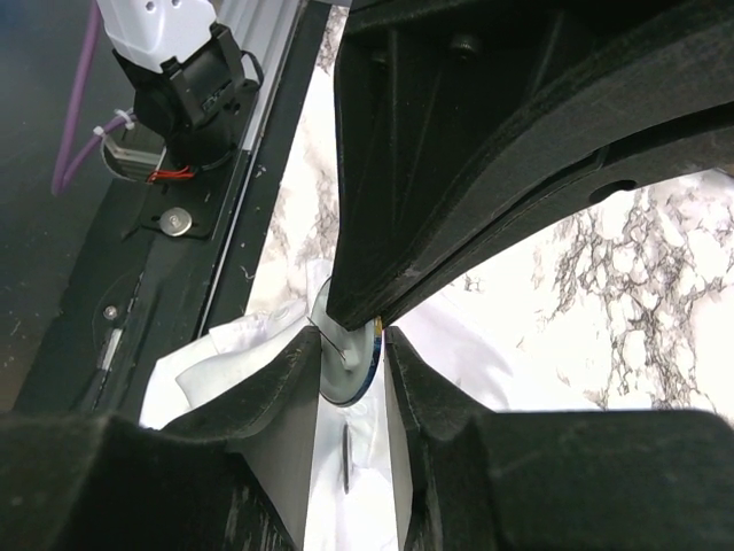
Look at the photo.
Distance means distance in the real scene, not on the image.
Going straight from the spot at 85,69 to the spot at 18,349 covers 23.9 cm.
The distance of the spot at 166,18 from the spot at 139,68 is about 4.9 cm.
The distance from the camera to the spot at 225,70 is 36.4 cm.
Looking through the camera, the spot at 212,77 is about 35.7 cm away.
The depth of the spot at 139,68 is 33.1 cm.
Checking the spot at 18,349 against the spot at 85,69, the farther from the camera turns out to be the spot at 18,349.
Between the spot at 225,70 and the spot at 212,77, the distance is 1.3 cm.
